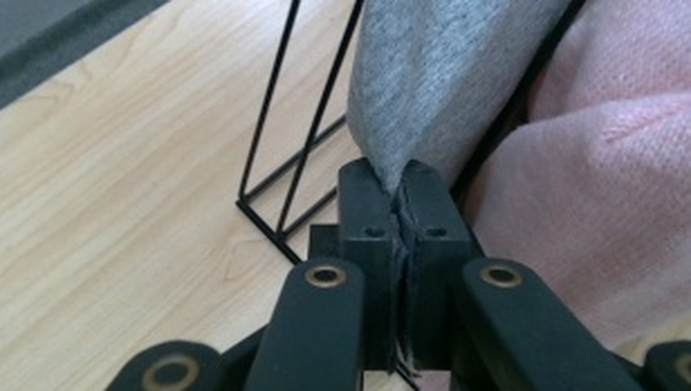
1. Let me know how far beyond the surface at (440, 99) the surface at (198, 50) sits along the viewing direction. Use a full sentence.
The depth of the surface at (198, 50) exceeds that of the surface at (440, 99) by 22.2 centimeters.
2. Looking at this photo, what's the depth of the surface at (602, 10)? Use a full sentence.
The surface at (602, 10) lies at roughly 10.6 centimeters from the camera.
3. Which one is farther, camera-wise: the surface at (72, 111) or the surface at (52, 50)? Use a full sentence.
Comparing the surface at (72, 111) with the surface at (52, 50), the object at greater depth is the surface at (52, 50).
4. Tell me how far into the scene the black rack at (292, 88) sits, measured from the camera. Use a full sentence.
Relative to the camera, the black rack at (292, 88) sits at a depth of 29.8 centimeters.
5. which is nearer, the surface at (539, 219) or the surface at (315, 315)
Use a full sentence.
Depth-wise, of the surface at (539, 219) and the surface at (315, 315), the nearer is the surface at (315, 315).
